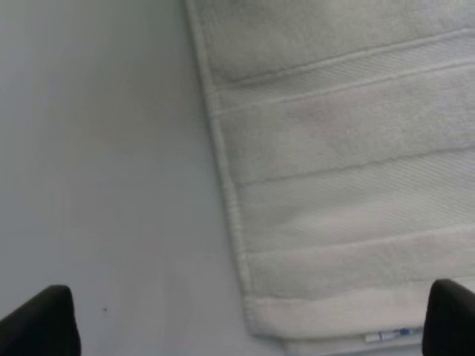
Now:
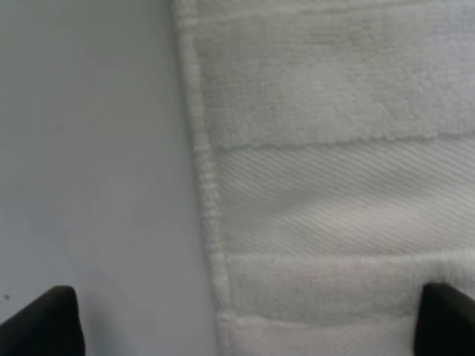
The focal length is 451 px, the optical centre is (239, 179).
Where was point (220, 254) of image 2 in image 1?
[243, 254]
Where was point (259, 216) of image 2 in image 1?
[266, 226]
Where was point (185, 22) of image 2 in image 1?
[214, 113]
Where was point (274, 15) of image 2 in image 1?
[265, 105]
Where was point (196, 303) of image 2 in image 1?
[229, 293]
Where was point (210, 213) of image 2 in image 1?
[235, 227]
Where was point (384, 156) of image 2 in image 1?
[337, 179]
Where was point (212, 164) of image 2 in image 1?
[235, 195]
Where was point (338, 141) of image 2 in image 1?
[309, 173]
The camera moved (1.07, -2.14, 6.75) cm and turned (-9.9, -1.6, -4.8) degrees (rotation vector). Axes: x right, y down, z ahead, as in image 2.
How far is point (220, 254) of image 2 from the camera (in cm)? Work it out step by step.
In image 1: (243, 254)
Lens distortion: small
Without the rotation = (243, 254) rotated by (9.9, 1.6, 4.8) degrees = (253, 176)
Disparity in y = 176 - 254 = -78 px
Pixels from centre = 176 - 179 = -3 px
Depth = (focal length · move down - pixels from centre · move ahead) / disparity = (451 · (-2.14) - (-3) · 6.75) / (-78) = (-965.14 - (-20.25)) / (-78) = -944.89 / (-78) = 12.1 cm
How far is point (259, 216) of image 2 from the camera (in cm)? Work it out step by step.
In image 1: (266, 226)
Lens distortion: small
Without the rotation = (266, 226) rotated by (9.9, 1.6, 4.8) degrees = (278, 151)
Disparity in y = 151 - 216 = -65 px
Pixels from centre = 151 - 179 = -28 px
Depth = (focal length · move down - pixels from centre · move ahead) / disparity = (451 · (-2.14) - (-28) · 6.75) / (-65) = (-965.14 - (-189)) / (-65) = -776.14 / (-65) = 11.9 cm
